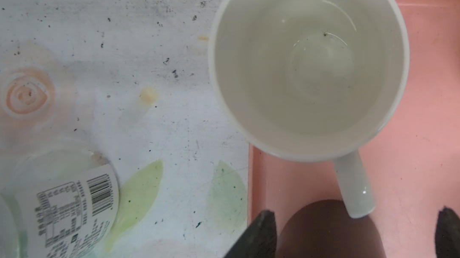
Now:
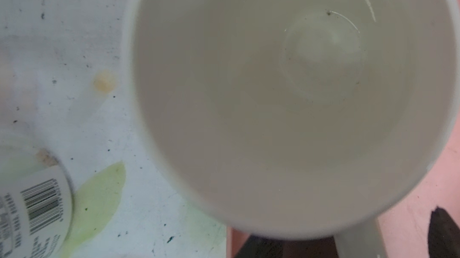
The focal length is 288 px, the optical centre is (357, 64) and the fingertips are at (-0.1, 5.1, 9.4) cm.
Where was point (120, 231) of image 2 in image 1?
[157, 219]
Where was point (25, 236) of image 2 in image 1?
[89, 216]
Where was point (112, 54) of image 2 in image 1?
[155, 73]
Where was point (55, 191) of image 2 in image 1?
[108, 184]
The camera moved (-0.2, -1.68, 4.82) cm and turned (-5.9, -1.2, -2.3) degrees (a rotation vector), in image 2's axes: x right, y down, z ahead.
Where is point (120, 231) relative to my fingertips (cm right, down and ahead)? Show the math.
In image 1: (157, 219)
Lens distortion: small
With the camera's turn undone = (157, 219) rotated by (5.9, 1.2, 2.3) degrees = (170, 173)
Disparity in y = 173 − 231 = -58 px
Pixels from centre = 173 − 64 = 109 px
Depth = (focal length × move down − pixels from centre × move ahead) / disparity = (288 × (-1.68) − 109 × 4.82) / (-58) = (-483.84 − 525.38) / (-58) = -1009.22 / (-58) = 17.4 cm
Right of the camera ≈ -14.3 cm
Down from the camera ≈ 9.5 cm
Offset = (right, down, depth) − fingertips = (-14.3, 9.5, 17.4) − (-0.1, 5.1, 9.4) = (-14.2, 4.4, 8.0) cm
If I closed now, would that point be between the fingertips? no
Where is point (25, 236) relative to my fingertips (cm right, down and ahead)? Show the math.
In image 1: (89, 216)
Lens distortion: small
With the camera's turn undone = (89, 216) rotated by (5.9, 1.2, 2.3) degrees = (107, 168)
Disparity in x = 107 − 25 = 82 px
Pixels from centre = 107 − 357 = -250 px
Depth = (focal length × move right − pixels from centre × move ahead) / disparity = (288 × (-0.2) − (-250) × 4.82) / 82 = (-57.6 − (-1205)) / 82 = 1147.4 / 82 = 14.0 cm
Right of the camera ≈ -16.1 cm
Down from the camera ≈ 7.9 cm
Offset = (right, down, depth) − fingertips = (-16.1, 7.9, 14.0) − (-0.1, 5.1, 9.4) = (-16.0, 2.8, 4.6) cm
If I closed now, would that point be between the fingertips? no
